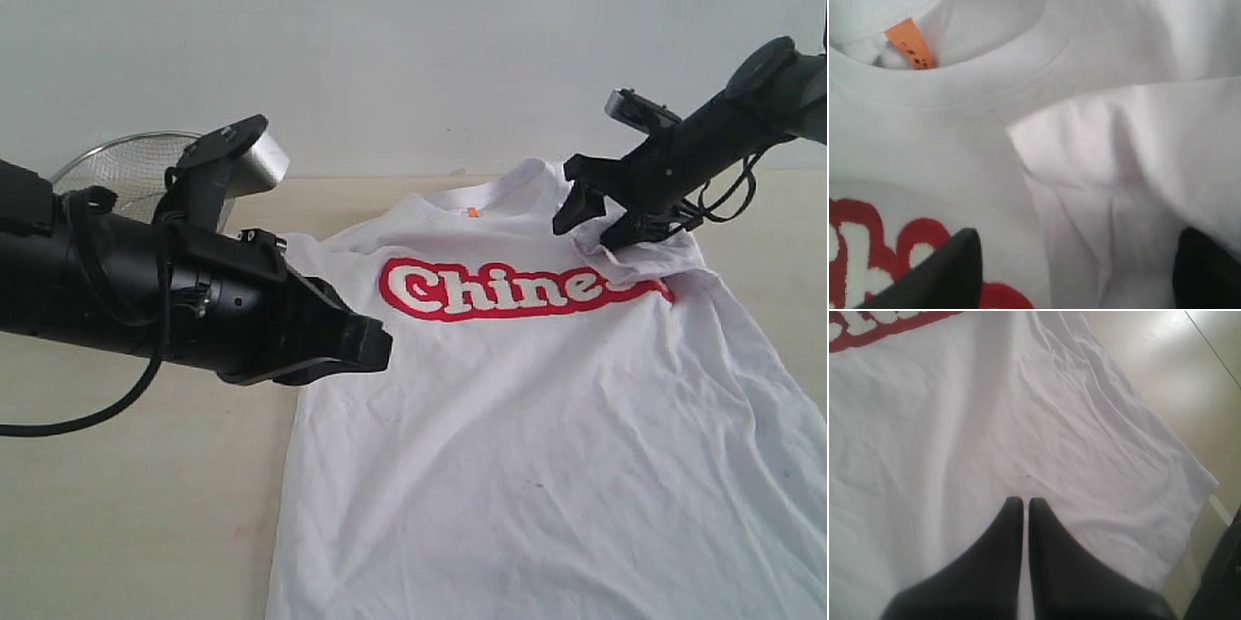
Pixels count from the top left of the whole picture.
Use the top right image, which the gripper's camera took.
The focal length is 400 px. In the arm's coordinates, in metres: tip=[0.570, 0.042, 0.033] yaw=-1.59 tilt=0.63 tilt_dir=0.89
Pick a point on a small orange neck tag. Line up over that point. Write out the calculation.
Small orange neck tag: at (911, 44)
Spot straight below the gripper: (1097, 248)
Offset right in the picture ≈ -0.103 m
Offset up in the picture ≈ 0.082 m
Picture right, in the arm's axes = (cos(yaw), sin(yaw)) = (cos(-1.59), sin(-1.59)) = (-0.019, -1.000)
Picture up, in the arm's axes = (-sin(yaw), cos(yaw)) = (1.000, -0.019)
Move = offset right · picture right + offset up · picture up = -0.103 · (-0.019, -1.000) + 0.082 · (1.000, -0.019) = (0.084, 0.101) m
New position = tip + move = (0.570, 0.042) + (0.084, 0.101) = (0.654, 0.143) m
Length of the move = √(0.084² + 0.101²) = 0.131 m
Already lined up (within 0.02 m)? 0.131 ≥ 0.02, so no
